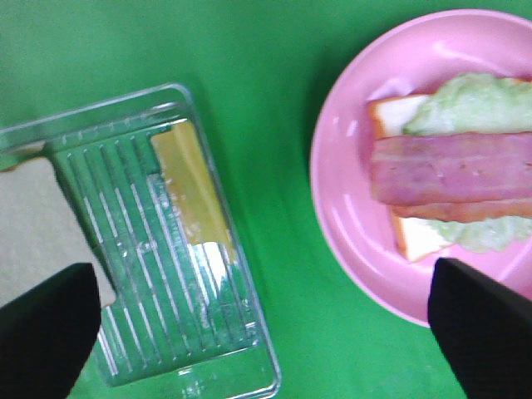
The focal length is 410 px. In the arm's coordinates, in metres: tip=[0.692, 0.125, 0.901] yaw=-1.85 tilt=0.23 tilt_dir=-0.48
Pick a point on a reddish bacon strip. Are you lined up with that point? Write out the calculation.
Reddish bacon strip: at (466, 166)
Going straight down, the gripper lands at: (248, 192)
Error right in the image ≈ 0.137 m
Error up in the image ≈ 0.024 m
Image right, in the arm's axes = (cos(yaw), sin(yaw)) = (cos(-1.85), sin(-1.85)) = (-0.276, -0.961)
Image up, in the arm's axes = (-sin(yaw), cos(yaw)) = (0.961, -0.276)
Move = error right × image right + error up × image up = 0.137 × (-0.276, -0.961) + 0.024 × (0.961, -0.276) = (-0.015, -0.138) m
New position = tip + move = (0.692, 0.125) + (-0.015, -0.138) = (0.677, -0.013) m
Length of the move = √((-0.015)² + (-0.138)²) = 0.139 m
Lined up (within 0.02 m)? 0.139 ≥ 0.02, so no
